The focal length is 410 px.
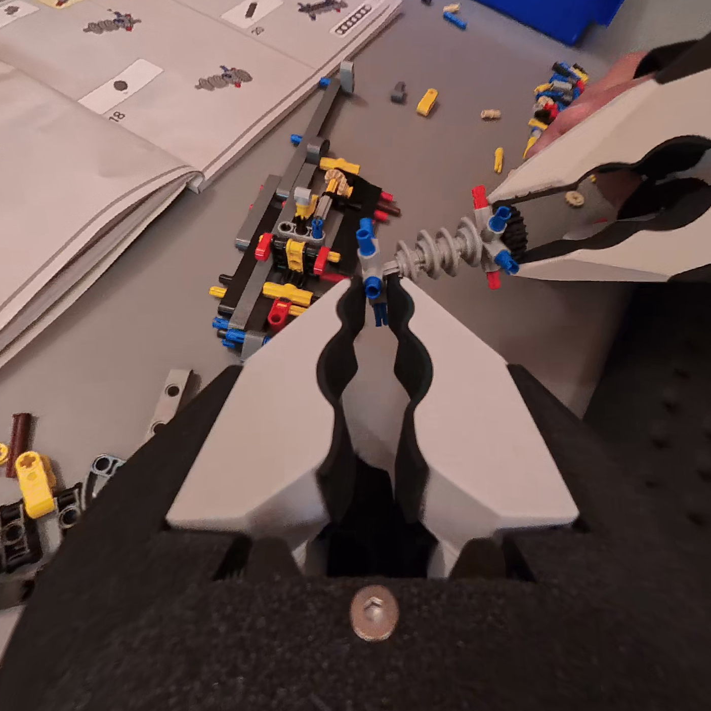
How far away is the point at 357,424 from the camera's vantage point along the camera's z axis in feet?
0.620

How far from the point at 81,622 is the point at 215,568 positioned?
0.64 inches

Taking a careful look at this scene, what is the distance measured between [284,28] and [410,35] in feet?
0.350

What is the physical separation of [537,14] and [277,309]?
1.269ft

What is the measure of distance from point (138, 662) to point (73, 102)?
11.12 inches

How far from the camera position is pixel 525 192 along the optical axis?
138 millimetres

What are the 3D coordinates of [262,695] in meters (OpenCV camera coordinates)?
(-0.009, 0.036, 0.046)

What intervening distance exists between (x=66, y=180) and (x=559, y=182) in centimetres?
22.0

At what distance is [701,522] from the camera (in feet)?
0.548

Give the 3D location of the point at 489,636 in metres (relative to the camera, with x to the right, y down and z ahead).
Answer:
(0.016, 0.033, 0.049)

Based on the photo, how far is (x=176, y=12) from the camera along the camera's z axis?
0.287 metres

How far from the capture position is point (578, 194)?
267 millimetres

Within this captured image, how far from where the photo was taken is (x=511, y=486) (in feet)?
0.226

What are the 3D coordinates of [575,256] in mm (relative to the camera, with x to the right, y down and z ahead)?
(81, -37, 142)

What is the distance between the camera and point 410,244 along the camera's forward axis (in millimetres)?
235

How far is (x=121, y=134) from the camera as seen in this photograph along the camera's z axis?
0.733 feet

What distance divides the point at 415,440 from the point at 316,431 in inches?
0.76

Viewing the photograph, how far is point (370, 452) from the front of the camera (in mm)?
184
